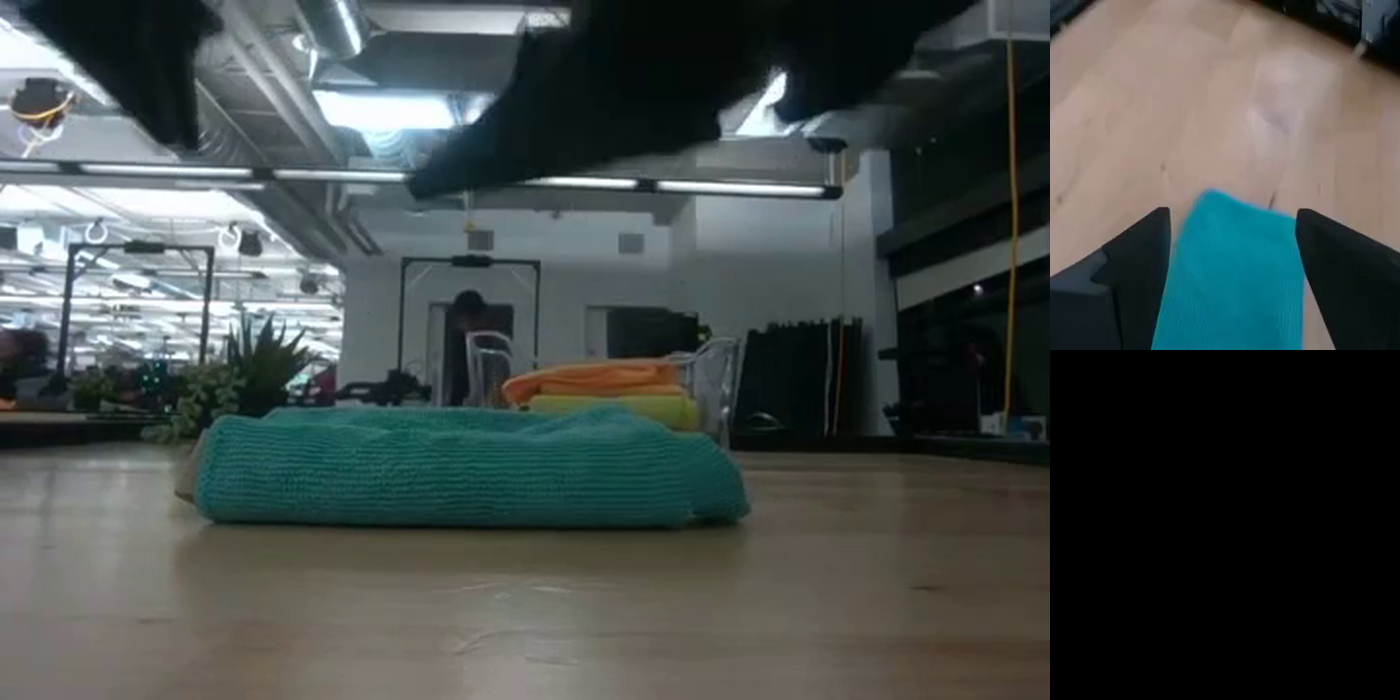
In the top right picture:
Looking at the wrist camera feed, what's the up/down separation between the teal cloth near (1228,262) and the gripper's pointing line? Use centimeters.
down by 6.8
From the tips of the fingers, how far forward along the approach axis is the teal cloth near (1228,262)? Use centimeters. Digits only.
7.6
